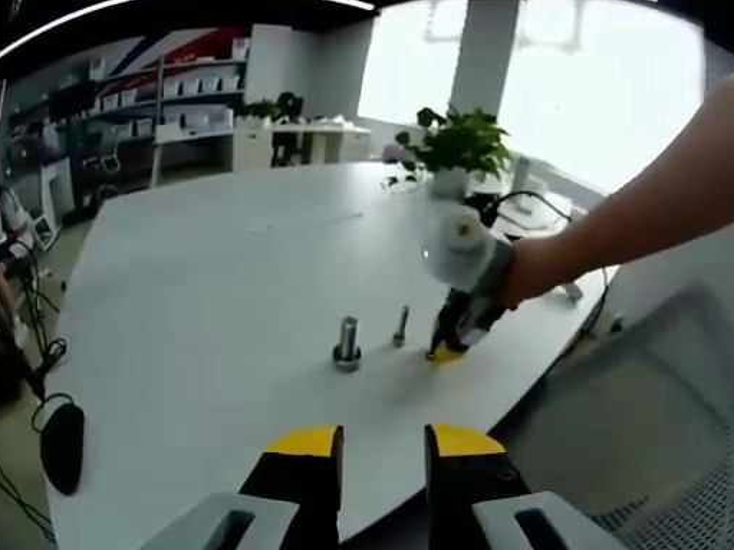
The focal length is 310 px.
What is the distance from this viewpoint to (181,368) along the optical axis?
0.314m

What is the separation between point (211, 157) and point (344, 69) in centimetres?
261.2

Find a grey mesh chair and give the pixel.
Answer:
(675, 430)

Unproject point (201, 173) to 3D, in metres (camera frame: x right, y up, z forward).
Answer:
(-2.346, 1.467, 3.702)

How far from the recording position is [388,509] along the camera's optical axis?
21.4 centimetres

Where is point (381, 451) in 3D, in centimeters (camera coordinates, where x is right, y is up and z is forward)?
(1.3, -17.5, 26.7)

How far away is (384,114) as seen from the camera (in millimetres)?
3878

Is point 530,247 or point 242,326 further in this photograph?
point 242,326

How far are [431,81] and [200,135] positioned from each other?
106.99 inches

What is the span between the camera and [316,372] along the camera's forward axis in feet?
1.137

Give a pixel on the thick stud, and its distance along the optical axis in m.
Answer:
(348,342), 0.338 m

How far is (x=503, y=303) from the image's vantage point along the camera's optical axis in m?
0.296

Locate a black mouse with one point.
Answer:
[62, 444]

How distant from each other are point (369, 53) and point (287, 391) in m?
4.873

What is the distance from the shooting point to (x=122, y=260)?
49.1 cm

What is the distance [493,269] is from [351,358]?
0.622 feet

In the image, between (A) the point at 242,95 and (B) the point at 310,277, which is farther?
(A) the point at 242,95

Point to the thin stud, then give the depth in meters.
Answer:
(401, 326), 0.400 meters

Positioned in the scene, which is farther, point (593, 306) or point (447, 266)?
point (593, 306)

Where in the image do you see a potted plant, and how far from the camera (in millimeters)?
(453, 142), 967 millimeters

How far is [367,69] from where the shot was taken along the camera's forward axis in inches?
151.82

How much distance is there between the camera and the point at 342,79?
429.0cm
